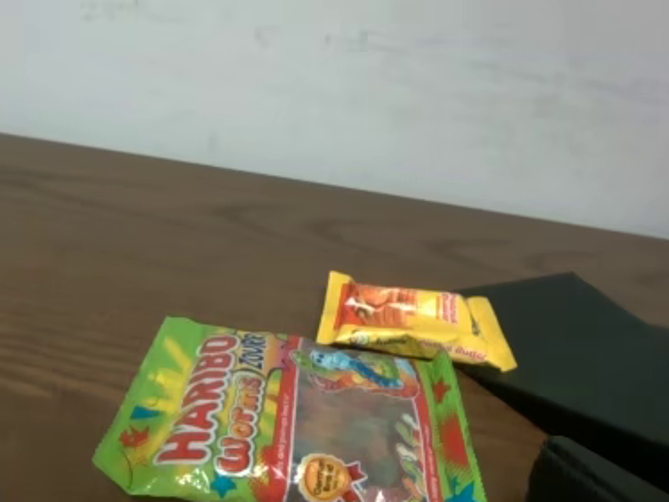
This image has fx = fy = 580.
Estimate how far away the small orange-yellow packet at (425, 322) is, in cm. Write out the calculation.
Real size ≈ 12.1 cm
Edges: (325, 307), (503, 334)
Size in pixels = sqrt((503 - 325)^2 + (334 - 307)^2) = 180 px
Depth = focal length * real size / size in pixels = 580 * 12.1 / 180 = 39.0 cm
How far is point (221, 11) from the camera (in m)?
0.537
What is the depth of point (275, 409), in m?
0.306
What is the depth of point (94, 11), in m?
0.545
